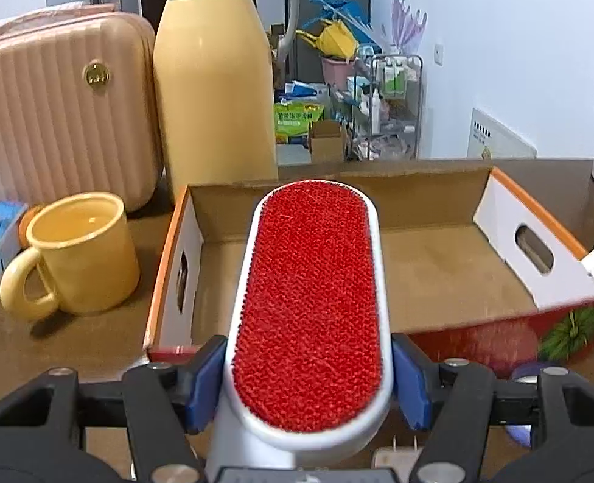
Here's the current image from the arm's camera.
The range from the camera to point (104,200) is 40.9 cm.
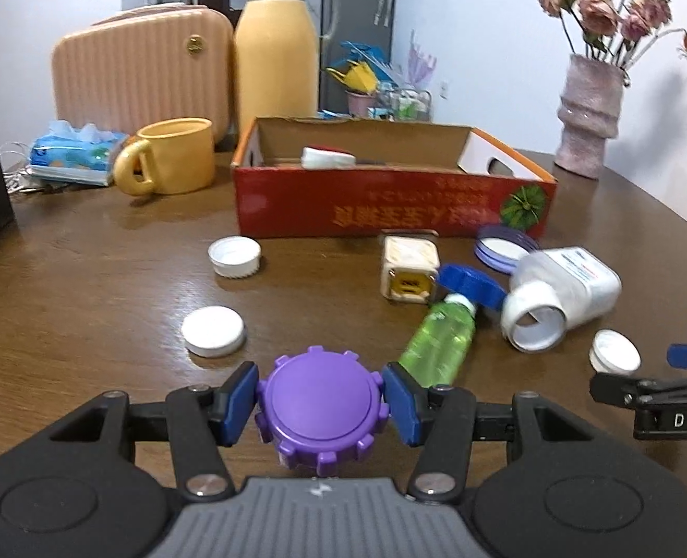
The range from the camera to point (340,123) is 51.7 cm.
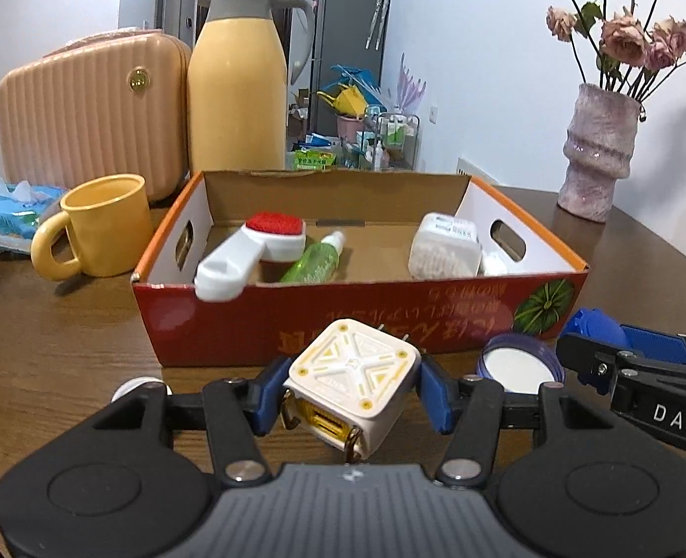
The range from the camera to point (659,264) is 43.7 cm.
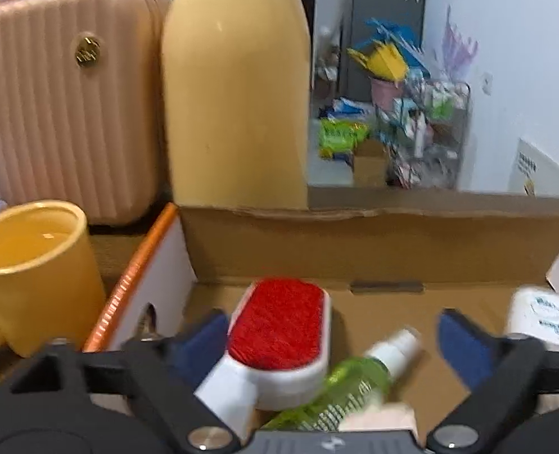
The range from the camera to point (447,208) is 45.8 cm.
